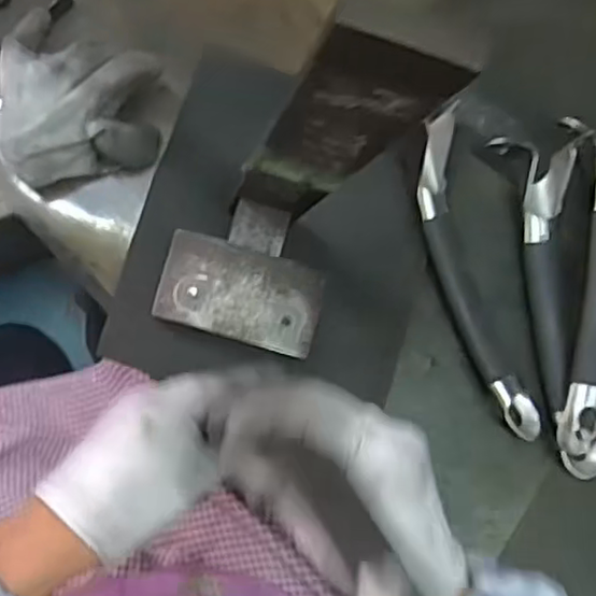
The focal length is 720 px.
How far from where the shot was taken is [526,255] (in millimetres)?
482

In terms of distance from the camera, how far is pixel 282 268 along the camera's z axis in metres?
0.402

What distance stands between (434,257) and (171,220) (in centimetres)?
16.8

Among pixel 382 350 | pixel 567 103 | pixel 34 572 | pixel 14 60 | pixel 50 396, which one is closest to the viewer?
pixel 34 572

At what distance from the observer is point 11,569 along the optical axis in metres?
0.316

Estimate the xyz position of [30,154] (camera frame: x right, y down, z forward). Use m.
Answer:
(-0.146, -0.078, 0.386)

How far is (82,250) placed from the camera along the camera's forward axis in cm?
44.3

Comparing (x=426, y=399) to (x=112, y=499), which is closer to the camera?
(x=112, y=499)

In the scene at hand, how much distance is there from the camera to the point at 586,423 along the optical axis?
467 millimetres

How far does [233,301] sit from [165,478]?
10.4 cm

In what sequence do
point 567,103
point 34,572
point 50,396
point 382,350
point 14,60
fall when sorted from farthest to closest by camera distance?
1. point 50,396
2. point 567,103
3. point 382,350
4. point 14,60
5. point 34,572

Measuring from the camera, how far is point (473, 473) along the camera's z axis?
47.0 cm

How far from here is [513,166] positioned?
485 millimetres

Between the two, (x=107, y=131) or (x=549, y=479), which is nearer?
(x=107, y=131)

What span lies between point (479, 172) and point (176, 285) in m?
0.223

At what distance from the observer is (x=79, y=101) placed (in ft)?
1.249

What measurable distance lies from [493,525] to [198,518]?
196 mm

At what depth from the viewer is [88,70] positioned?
389 millimetres

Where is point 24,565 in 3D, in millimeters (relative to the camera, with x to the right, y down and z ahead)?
(-124, 121, 319)

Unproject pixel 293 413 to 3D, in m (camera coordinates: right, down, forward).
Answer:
(-0.002, 0.051, 0.315)

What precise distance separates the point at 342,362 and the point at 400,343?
4.8 cm

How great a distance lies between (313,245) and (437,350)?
0.108m

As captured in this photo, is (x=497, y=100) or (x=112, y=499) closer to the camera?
(x=112, y=499)
